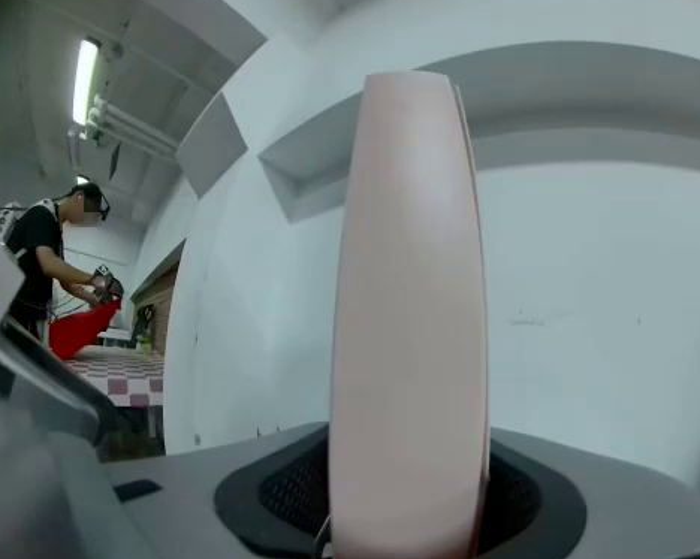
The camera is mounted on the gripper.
Q: How far back from the lens is the folder at (410, 307)? Roughly is fine. Write numbers in words.
A: three inches
Q: Estimate the camera's range to the surface at (516, 183). Roughly is fine. Write numbers in words.
A: thirteen inches
Q: Which is nearer in depth, the surface at (437, 452) or the surface at (196, 402)?
A: the surface at (437, 452)
Q: Quick one: depth of the surface at (549, 209)? Roughly is fine. Write numbers in words.
A: eleven inches
Q: the depth at the surface at (362, 479)? Roughly is fine. Write numbers in words.
A: two inches
Q: Guess how far the surface at (181, 304) is from the lens. Roughly is fine. Write numbers in words.
A: twenty-three inches
